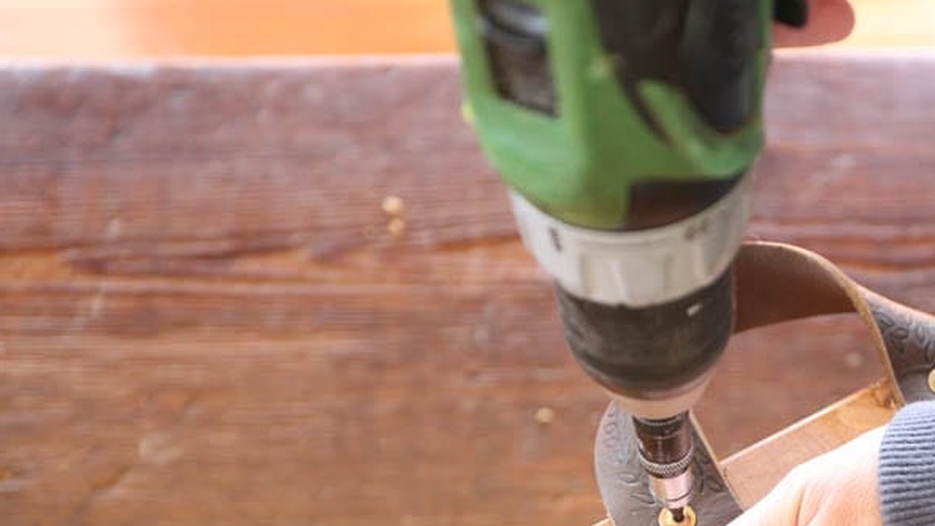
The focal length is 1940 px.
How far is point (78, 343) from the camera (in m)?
0.777
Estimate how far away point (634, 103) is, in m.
0.501
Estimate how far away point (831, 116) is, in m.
0.873
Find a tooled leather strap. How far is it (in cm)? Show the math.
Pixel: (764, 304)
Opposite edges: (607, 506), (908, 308)
Size in the image = √((908 - 607)² + (506 - 308)²) = 360 px
Real size ≈ 12.9 cm
Depth = focal length · real size / size in the image = 1940 · 12.9 / 360 = 69.5 cm
